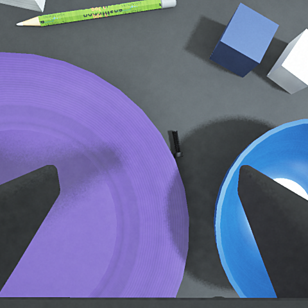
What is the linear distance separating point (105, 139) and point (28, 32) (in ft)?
0.355

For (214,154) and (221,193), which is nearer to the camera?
(221,193)

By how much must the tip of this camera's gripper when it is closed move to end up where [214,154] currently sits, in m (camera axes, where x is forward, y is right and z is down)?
(0.100, 0.054, -0.012)

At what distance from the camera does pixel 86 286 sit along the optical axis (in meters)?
0.214

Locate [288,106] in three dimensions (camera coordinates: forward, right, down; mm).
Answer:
(231, 118, -42)

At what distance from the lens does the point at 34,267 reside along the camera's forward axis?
0.213 meters

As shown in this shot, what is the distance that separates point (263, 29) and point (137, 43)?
0.100 meters

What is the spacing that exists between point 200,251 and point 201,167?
0.070m

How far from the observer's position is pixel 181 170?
8.85 inches

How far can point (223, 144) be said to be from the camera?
227 millimetres

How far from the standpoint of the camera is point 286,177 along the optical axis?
0.735 feet

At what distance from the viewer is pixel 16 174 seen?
0.215m

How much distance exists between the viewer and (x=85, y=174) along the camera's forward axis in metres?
0.217

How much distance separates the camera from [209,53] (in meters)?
0.230

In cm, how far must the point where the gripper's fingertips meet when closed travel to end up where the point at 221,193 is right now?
6.4

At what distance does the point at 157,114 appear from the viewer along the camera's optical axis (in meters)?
0.226

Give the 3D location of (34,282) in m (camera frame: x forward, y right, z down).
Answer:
(0.212, -0.091, 0.099)

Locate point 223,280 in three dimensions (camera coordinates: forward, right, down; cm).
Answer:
(22.3, 5.8, 10.5)

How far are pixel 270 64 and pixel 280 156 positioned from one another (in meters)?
0.083

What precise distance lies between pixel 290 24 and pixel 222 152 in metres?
0.130

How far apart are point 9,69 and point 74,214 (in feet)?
0.393
